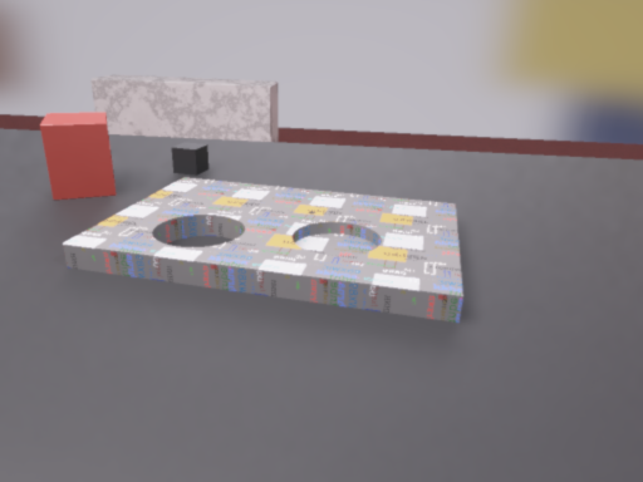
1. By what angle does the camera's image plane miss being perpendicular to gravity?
67 degrees
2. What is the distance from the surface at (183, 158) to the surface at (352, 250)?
21 centimeters
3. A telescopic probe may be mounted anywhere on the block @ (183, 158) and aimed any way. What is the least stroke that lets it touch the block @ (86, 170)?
5 centimeters
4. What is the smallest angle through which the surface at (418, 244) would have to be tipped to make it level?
0 degrees
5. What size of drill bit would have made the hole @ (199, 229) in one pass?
5 centimeters
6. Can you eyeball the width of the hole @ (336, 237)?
5 centimeters
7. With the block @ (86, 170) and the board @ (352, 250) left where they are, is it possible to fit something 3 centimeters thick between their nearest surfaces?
Yes
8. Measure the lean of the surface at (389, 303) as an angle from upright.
0 degrees
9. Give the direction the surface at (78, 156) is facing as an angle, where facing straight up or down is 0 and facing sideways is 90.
90 degrees
